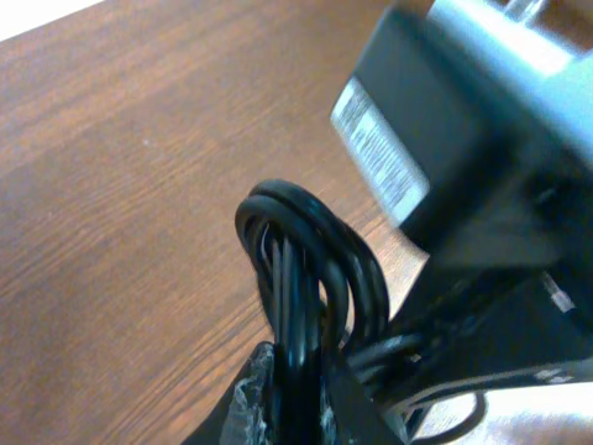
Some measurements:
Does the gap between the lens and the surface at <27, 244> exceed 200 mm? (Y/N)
Y
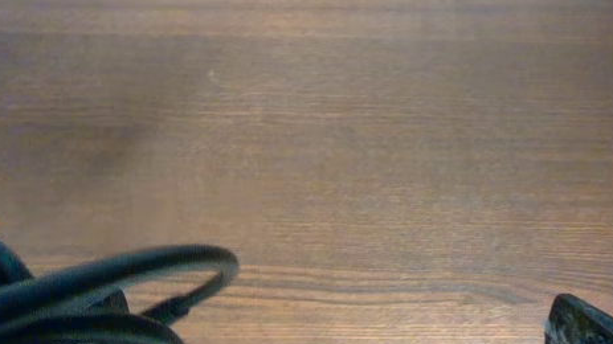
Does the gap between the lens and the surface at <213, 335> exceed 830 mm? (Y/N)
N
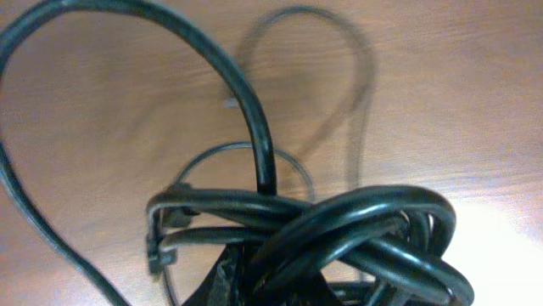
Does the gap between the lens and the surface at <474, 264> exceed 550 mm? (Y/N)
N
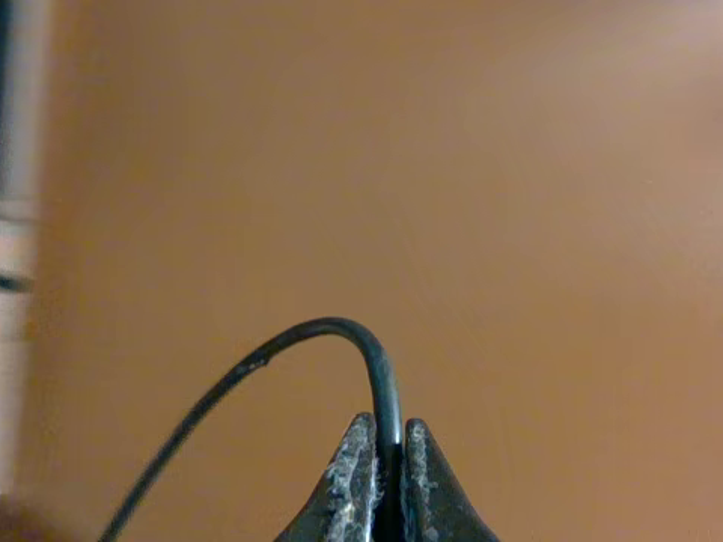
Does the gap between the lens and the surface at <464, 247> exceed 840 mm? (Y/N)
N
